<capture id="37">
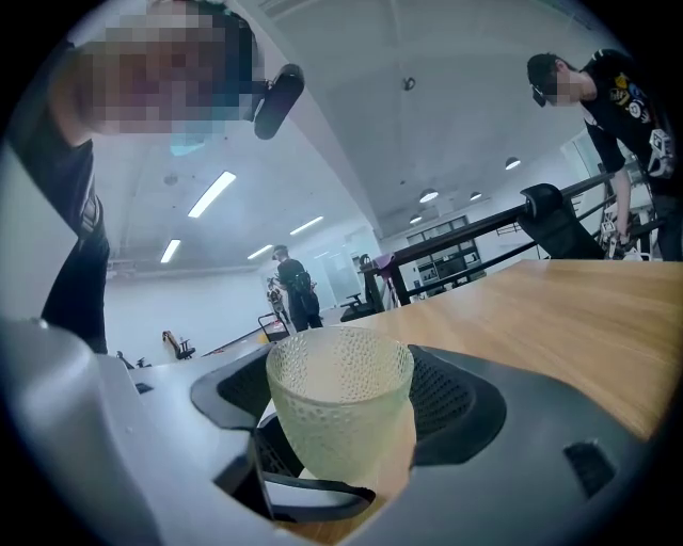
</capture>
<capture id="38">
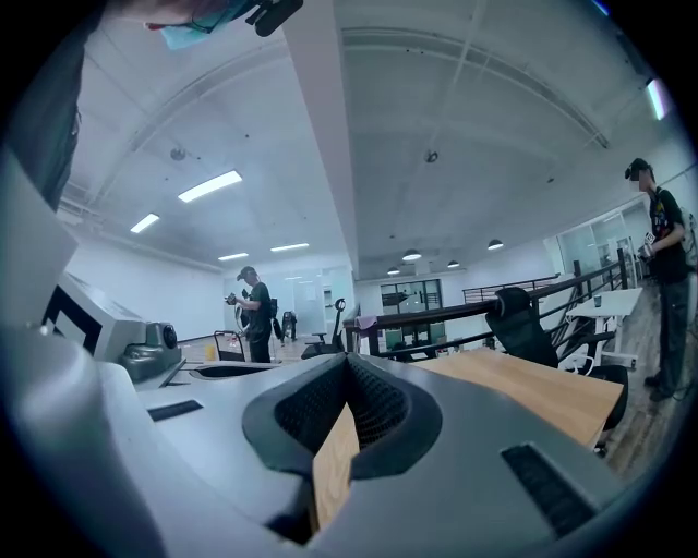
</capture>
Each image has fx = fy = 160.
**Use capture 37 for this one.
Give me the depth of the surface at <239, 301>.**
I'd estimate 570cm.

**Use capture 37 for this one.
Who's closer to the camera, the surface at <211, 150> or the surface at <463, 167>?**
The surface at <211, 150> is closest.

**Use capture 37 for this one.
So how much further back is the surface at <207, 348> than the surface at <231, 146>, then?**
Around 222cm deeper.

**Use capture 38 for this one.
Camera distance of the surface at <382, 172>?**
Estimated at 276cm.

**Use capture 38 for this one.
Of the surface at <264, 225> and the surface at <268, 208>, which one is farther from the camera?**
The surface at <264, 225> is farther.

